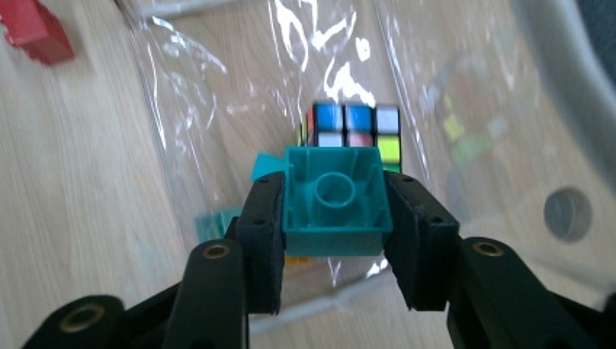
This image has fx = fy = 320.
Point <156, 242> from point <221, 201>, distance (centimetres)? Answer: Approx. 5.2 cm.
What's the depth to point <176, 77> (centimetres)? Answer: Approx. 23.2 cm.
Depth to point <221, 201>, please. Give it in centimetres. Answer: Approx. 23.0 cm.
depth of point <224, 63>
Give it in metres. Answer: Approx. 0.239 m.
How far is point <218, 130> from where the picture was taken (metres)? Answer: Approx. 0.234 m.
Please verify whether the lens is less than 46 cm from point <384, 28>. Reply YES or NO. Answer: YES.
